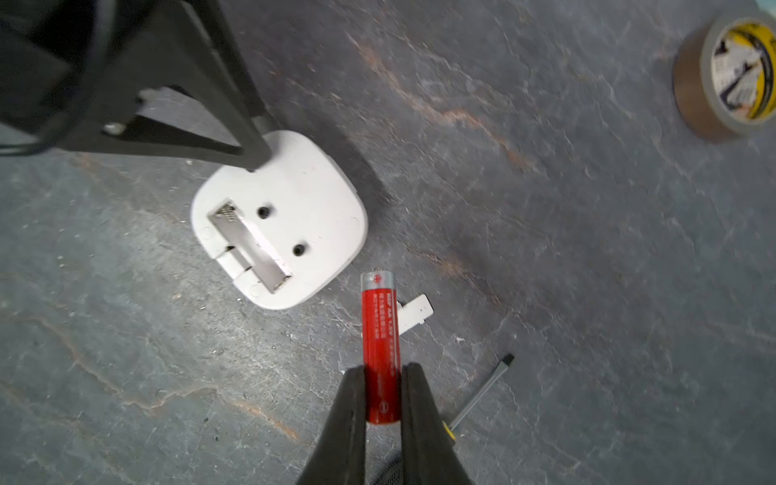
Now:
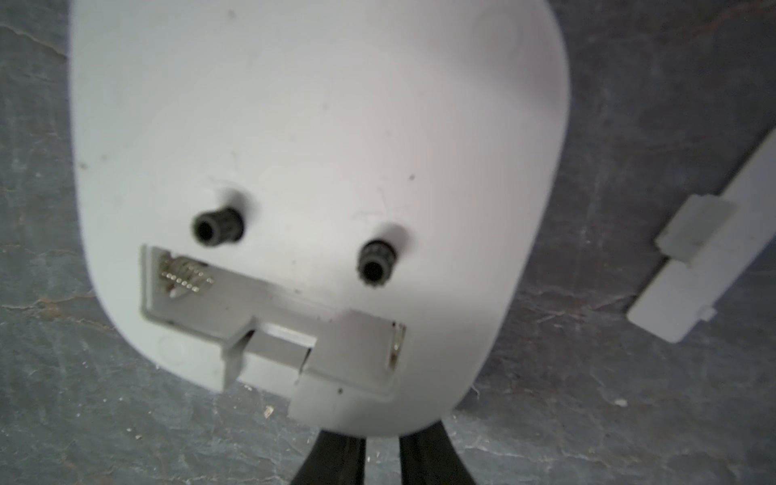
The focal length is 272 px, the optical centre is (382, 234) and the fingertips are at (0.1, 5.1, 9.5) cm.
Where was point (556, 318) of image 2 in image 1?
[339, 322]
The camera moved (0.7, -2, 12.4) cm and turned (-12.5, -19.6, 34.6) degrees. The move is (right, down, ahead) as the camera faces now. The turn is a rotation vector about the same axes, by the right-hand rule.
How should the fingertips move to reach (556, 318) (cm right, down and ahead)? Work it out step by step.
Same point in image 1: (339, 322)
Lens distortion: small, but non-square pixels can throw off triangulation
Depth ≈ 8.7 cm
Right of the camera ≈ 5.6 cm
Down from the camera ≈ 2.5 cm
From the fingertips = (right, down, depth) − fingertips = (5.6, 2.5, 8.7) − (0.1, 5.1, 9.5) = (5.5, -2.6, -0.8) cm
Between the fingers? no
